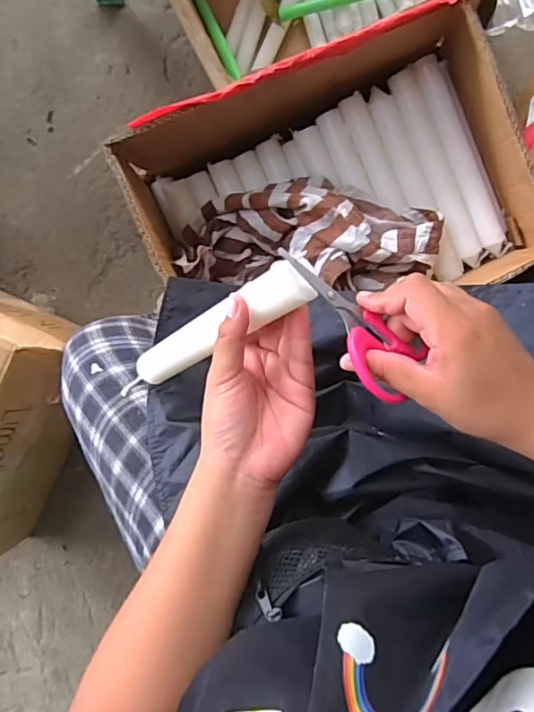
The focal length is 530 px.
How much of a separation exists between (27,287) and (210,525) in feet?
2.786

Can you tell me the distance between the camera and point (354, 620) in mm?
247

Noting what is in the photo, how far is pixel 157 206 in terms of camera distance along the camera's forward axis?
61.1cm

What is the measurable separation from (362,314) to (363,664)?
0.596 ft

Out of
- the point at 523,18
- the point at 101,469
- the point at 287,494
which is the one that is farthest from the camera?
the point at 523,18

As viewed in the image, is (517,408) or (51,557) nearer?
(517,408)

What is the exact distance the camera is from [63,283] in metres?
1.037

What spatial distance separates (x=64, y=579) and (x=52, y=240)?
642 mm

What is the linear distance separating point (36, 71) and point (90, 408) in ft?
2.761

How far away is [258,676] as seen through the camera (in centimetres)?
25.6

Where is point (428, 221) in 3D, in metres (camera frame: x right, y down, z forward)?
(0.173, -0.143, 0.542)

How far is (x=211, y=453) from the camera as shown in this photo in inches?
13.85

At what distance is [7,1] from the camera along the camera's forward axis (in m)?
1.011

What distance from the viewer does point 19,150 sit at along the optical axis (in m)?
1.029

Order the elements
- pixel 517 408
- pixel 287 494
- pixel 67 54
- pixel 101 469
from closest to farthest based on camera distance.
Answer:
pixel 517 408, pixel 287 494, pixel 101 469, pixel 67 54

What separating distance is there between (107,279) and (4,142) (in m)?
0.331

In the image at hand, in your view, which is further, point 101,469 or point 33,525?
point 33,525

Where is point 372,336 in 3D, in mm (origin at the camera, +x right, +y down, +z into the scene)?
(66, -13, 321)

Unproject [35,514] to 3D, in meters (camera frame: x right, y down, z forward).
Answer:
(-0.422, 0.288, 1.029)

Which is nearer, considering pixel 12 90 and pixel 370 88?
pixel 370 88

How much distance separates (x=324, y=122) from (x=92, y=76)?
26.07 inches

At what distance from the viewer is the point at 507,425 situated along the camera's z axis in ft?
0.958

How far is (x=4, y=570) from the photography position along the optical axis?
1.069m
